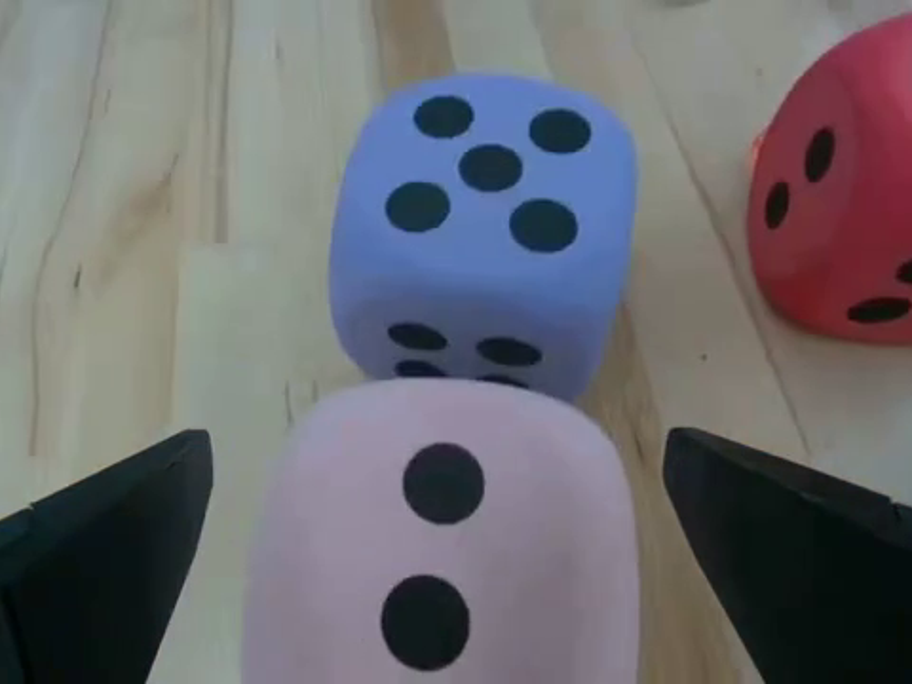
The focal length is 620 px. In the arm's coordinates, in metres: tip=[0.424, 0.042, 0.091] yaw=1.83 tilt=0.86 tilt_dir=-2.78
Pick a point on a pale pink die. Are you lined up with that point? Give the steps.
Pale pink die: at (426, 532)
Going straight down, the gripper lands at: (452, 491)
Offset right in the image: about -0.006 m
Offset up in the image: about -0.008 m
Image right, in the arm's axes = (cos(yaw), sin(yaw)) = (cos(1.83), sin(1.83)) = (-0.256, 0.967)
Image up, in the arm's axes = (-sin(yaw), cos(yaw)) = (-0.967, -0.256)
Move = offset right * image right + offset up * image up = -0.006 * (-0.256, 0.967) + (-0.008) * (-0.967, -0.256) = (0.009, -0.004) m
Target = tip + move = (0.424, 0.042) + (0.009, -0.004) = (0.433, 0.038) m
Distance to move = sqrt(0.009^2 + (-0.004)^2) = 0.010 m
Lined up (within 0.02 m)? 0.010 < 0.02, so yes
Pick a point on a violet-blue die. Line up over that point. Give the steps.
Violet-blue die: at (483, 209)
Going straight down, the gripper lands at: (452, 491)
Offset right in the image: about 0.011 m
Offset up in the image: about 0.075 m
Image right, in the arm's axes = (cos(yaw), sin(yaw)) = (cos(1.83), sin(1.83)) = (-0.256, 0.967)
Image up, in the arm's axes = (-sin(yaw), cos(yaw)) = (-0.967, -0.256)
Move = offset right * image right + offset up * image up = 0.011 * (-0.256, 0.967) + 0.075 * (-0.967, -0.256) = (-0.075, -0.009) m
Target = tip + move = (0.424, 0.042) + (-0.075, -0.009) = (0.349, 0.033) m
Distance to move = sqrt((-0.075)^2 + (-0.009)^2) = 0.076 m
Lined up before the move (within 0.02 m)? 0.076 >= 0.02, so no
